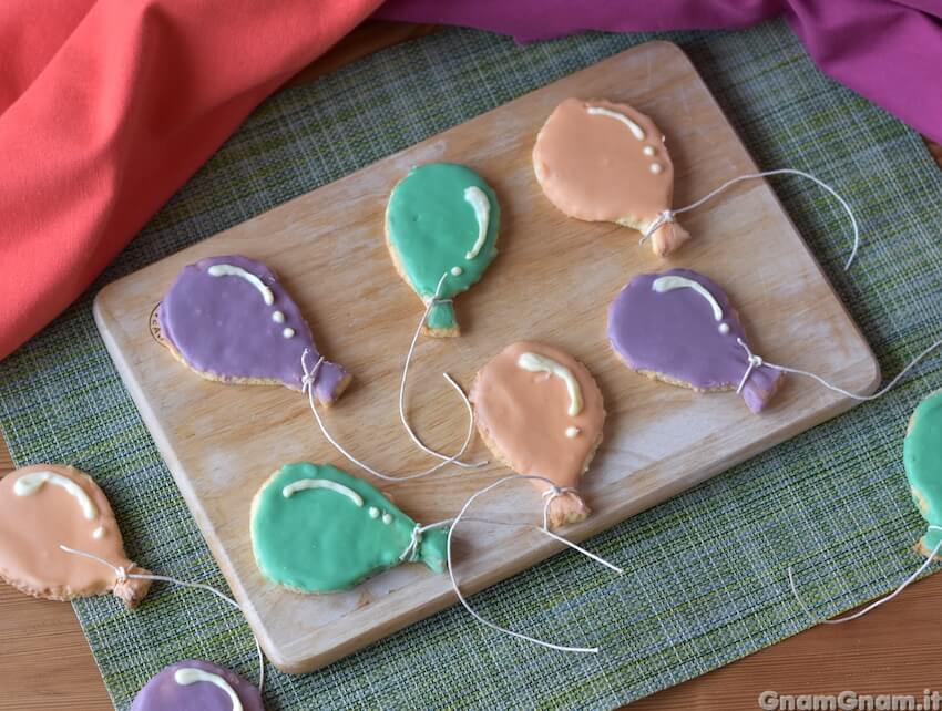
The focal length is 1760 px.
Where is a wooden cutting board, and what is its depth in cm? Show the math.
Position in the image: (494, 313)
Edges: (173, 474), (838, 236)
Apparent size = √((838 - 173)² + (474 - 236)²) = 706 px
Real size ≈ 32.7 cm
Distance from the camera = focal length × real size / apparent size = 1760 × 32.7 / 706 = 81.5 cm
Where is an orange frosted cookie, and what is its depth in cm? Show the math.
Position in the image: (541, 419)
Edges: (512, 343), (581, 518)
Apparent size = √((581 - 512)² + (518 - 343)²) = 188 px
Real size ≈ 8.5 cm
Distance from the camera = focal length × real size / apparent size = 1760 × 8.5 / 188 = 79.6 cm
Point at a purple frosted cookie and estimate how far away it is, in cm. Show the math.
Position in the image: (242, 327)
Edges: (171, 287), (344, 387)
Apparent size = √((344 - 171)² + (387 - 287)²) = 200 px
Real size ≈ 9.1 cm
Distance from the camera = focal length × real size / apparent size = 1760 × 9.1 / 200 = 80.1 cm
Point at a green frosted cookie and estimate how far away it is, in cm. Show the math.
Position in the image: (331, 531)
Edges: (252, 517), (444, 550)
Apparent size = √((444 - 252)² + (550 - 517)²) = 195 px
Real size ≈ 8.6 cm
Distance from the camera = focal length × real size / apparent size = 1760 × 8.6 / 195 = 77.6 cm
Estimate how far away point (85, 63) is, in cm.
82.4
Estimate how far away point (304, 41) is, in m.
0.844
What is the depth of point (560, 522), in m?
0.785
